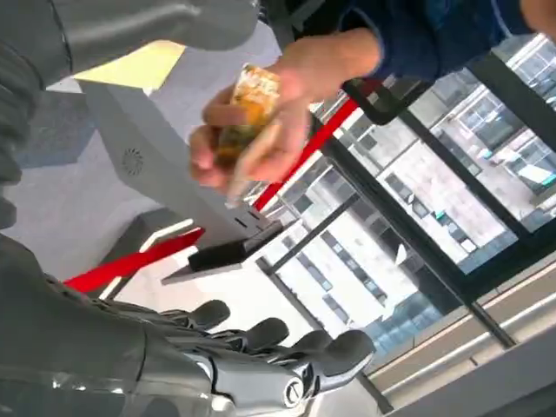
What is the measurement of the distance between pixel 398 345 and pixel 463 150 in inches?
75.49

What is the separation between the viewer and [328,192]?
353.3 centimetres

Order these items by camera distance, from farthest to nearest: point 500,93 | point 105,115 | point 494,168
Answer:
point 494,168 → point 500,93 → point 105,115

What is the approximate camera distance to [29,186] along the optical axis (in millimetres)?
2002

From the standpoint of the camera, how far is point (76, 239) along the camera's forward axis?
2977 millimetres

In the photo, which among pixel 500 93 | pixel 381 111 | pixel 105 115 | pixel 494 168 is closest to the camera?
pixel 381 111

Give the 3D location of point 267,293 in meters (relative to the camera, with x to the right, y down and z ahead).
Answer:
(-0.109, 0.832, 3.682)

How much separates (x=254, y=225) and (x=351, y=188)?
2.364 meters

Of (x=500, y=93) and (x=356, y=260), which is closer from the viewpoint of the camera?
(x=500, y=93)

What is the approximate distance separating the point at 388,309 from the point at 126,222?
259.3 centimetres

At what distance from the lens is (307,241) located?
3.638 metres

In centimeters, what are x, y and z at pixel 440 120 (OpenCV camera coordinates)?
(139.4, -76.0, 328.9)

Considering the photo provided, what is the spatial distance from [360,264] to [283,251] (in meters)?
0.750

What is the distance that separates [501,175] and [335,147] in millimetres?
1424

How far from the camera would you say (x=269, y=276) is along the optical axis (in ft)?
12.520

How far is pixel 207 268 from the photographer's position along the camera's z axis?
1138mm

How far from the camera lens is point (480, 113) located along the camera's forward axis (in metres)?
3.234

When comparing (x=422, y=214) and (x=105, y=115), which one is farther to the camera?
(x=422, y=214)

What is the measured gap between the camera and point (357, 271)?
142.30 inches

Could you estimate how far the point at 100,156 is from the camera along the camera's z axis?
2251 millimetres

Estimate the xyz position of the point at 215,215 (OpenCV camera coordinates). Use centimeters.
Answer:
(-20.7, 2.2, 122.6)

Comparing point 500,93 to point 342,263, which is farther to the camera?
point 342,263

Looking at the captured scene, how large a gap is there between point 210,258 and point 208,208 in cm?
16.8
